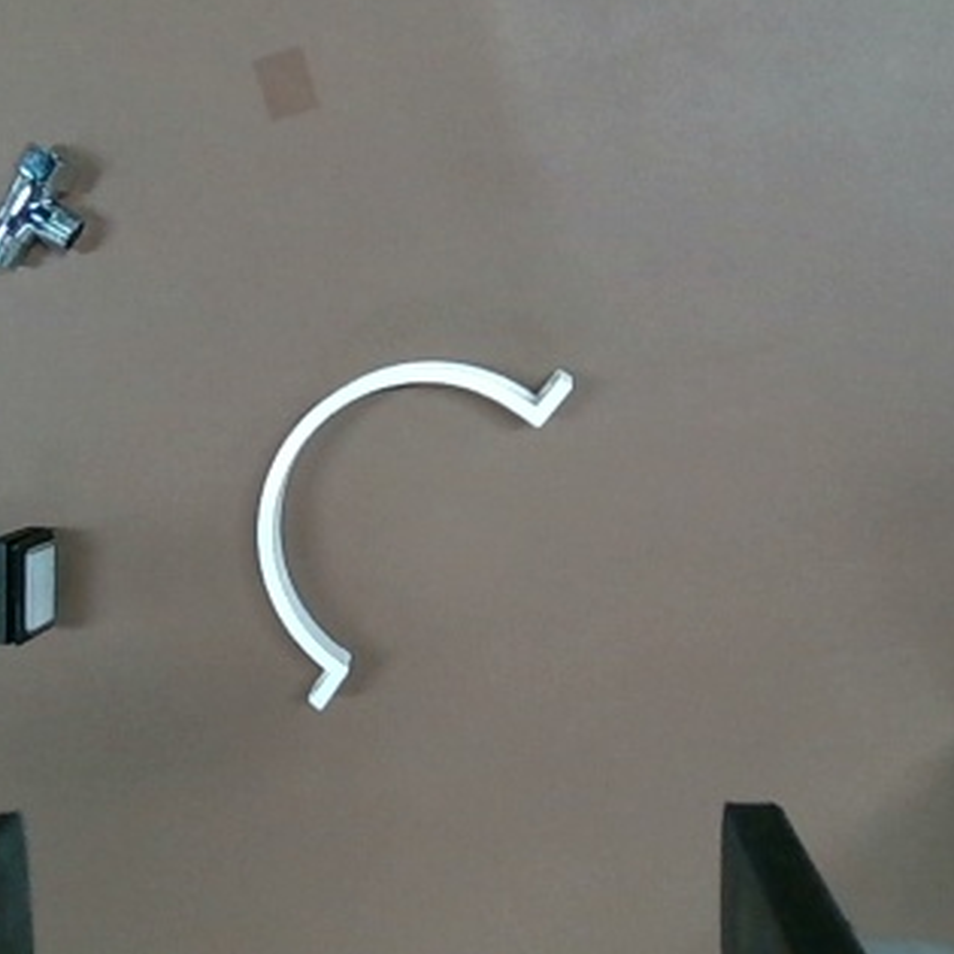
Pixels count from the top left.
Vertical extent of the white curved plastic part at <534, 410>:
2.3 centimetres
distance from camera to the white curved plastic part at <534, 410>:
55.2 centimetres
